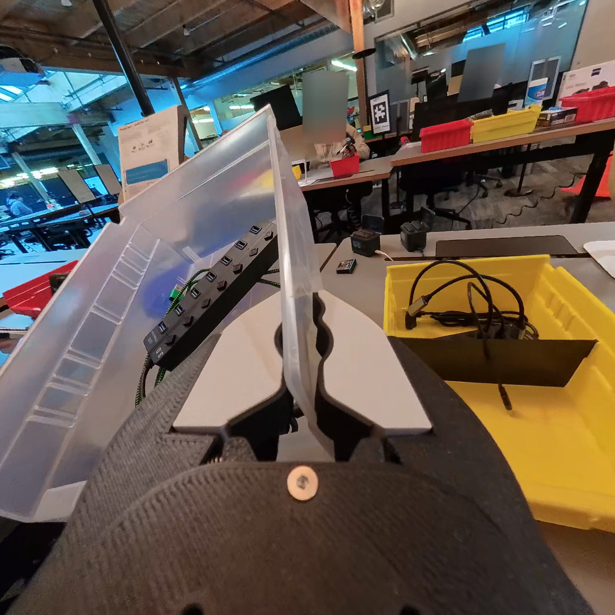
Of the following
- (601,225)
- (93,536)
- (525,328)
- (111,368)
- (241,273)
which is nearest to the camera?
(93,536)

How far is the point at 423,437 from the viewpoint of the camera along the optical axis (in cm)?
6.2

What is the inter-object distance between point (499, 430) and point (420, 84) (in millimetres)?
4854

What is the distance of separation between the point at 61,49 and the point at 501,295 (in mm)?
7487

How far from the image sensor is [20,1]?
355.2 centimetres

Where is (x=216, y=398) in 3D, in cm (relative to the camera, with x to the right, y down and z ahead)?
(-2.5, 2.5, 7.1)

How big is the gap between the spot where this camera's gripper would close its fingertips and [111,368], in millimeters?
203

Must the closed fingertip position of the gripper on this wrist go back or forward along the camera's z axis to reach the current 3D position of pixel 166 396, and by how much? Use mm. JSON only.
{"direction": "back", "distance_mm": 73}

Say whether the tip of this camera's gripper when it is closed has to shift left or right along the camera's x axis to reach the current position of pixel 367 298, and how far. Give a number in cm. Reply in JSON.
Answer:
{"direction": "right", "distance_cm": 12.8}

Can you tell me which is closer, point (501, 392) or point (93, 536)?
point (93, 536)

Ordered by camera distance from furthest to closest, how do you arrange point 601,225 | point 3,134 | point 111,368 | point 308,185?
1. point 3,134
2. point 308,185
3. point 601,225
4. point 111,368

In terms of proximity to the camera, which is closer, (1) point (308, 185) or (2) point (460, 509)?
(2) point (460, 509)

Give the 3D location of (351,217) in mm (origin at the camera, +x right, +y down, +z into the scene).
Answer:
(372, -753, 2164)

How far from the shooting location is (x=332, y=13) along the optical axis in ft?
13.979

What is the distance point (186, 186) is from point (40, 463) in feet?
0.886

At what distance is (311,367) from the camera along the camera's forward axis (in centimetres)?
11.2

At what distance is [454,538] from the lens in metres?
0.043

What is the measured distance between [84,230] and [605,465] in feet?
15.616

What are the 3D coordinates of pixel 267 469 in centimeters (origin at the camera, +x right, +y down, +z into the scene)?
(-0.8, 3.3, 5.2)

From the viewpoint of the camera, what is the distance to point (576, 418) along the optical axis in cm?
27.2

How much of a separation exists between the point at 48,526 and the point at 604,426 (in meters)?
0.894

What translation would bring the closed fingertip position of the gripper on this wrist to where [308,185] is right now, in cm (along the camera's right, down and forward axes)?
(0.9, -85.6, 169.0)

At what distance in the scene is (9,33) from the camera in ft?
12.660

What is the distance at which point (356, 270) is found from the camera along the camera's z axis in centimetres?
64.8

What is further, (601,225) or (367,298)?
(601,225)

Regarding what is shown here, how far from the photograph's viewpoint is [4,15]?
11.320 ft

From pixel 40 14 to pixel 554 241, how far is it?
717.6 cm
